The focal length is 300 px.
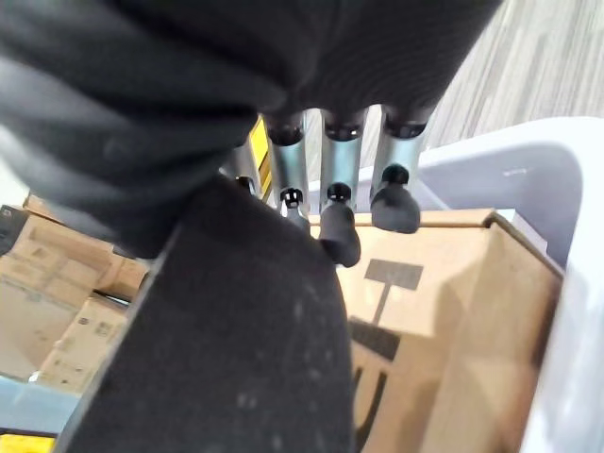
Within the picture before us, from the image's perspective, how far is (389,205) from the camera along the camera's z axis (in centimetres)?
11.1

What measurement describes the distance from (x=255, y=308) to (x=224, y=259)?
0.013 meters

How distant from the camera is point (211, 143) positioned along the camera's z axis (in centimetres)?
6.2

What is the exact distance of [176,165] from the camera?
6.2 centimetres

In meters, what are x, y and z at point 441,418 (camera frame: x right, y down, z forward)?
(0.074, 0.086, 0.144)

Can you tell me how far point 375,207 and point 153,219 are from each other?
0.082m

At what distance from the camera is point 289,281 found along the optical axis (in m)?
0.075

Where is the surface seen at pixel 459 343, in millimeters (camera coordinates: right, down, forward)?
(86, 52, 150)

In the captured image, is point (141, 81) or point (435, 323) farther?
point (435, 323)

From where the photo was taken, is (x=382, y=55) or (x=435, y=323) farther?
(x=435, y=323)

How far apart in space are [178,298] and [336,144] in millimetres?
82

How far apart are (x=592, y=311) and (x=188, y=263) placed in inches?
7.65

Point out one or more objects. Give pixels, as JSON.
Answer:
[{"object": "cardboard", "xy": [425, 312]}, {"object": "box wall", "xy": [566, 284]}]

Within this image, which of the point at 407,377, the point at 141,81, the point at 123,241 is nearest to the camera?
the point at 141,81

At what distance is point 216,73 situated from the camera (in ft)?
0.173

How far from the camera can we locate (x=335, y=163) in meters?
0.118

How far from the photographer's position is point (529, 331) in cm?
16.9

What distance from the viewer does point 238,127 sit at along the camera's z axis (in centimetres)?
6.4
